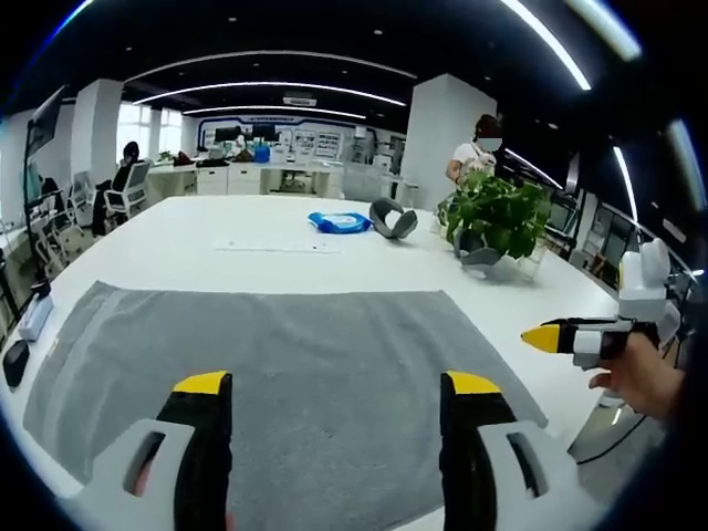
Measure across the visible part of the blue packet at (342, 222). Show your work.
True size: about 18.3 cm
Endpoints: (313, 222), (371, 222)
Size in the image = 371 - 313 = 58 px
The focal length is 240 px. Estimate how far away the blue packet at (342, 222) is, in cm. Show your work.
Distance from the camera = focal length * true size / size in the image = 240 * 18.3 / 58 = 75.7 cm
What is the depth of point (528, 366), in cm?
27.6
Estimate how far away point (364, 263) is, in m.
0.523
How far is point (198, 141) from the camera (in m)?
5.126
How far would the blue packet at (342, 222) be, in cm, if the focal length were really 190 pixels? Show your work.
Distance from the camera = focal length * true size / size in the image = 190 * 18.3 / 58 = 59.9 cm
